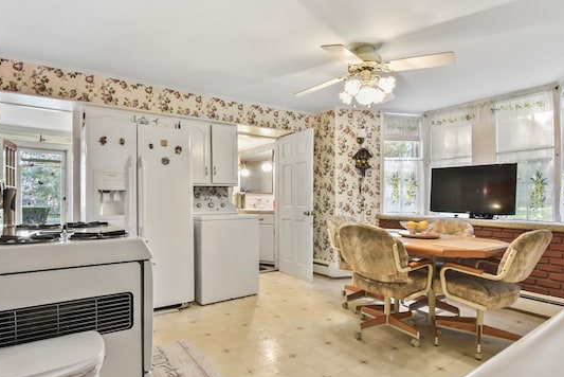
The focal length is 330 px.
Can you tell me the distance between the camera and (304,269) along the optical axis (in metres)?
4.43

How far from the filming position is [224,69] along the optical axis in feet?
10.9

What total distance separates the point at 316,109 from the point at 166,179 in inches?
97.3

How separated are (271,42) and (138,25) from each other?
1.00 meters

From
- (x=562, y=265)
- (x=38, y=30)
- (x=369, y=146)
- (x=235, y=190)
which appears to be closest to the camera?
(x=38, y=30)

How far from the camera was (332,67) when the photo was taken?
325 centimetres

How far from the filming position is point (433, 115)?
4.84 meters

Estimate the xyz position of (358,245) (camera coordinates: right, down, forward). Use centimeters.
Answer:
(59, 44, 253)

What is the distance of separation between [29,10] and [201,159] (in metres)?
2.02

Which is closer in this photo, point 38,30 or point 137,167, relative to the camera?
point 38,30

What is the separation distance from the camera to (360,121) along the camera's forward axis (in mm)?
4825

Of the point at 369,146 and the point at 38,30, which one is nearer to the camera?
the point at 38,30

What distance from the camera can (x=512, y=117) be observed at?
4002 millimetres

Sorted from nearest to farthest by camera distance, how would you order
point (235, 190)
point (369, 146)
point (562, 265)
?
point (562, 265)
point (369, 146)
point (235, 190)

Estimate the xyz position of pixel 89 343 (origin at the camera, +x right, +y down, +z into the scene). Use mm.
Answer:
(-617, 499, 1064)

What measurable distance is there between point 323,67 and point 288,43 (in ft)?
1.98

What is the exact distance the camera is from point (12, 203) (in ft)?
7.08

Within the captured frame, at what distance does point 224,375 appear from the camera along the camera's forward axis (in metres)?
2.09

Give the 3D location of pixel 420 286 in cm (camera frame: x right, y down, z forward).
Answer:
(109, 77, 255)

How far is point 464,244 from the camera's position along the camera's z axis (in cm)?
257

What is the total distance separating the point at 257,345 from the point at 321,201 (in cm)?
270

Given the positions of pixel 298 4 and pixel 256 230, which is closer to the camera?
pixel 298 4

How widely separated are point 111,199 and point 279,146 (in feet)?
8.32
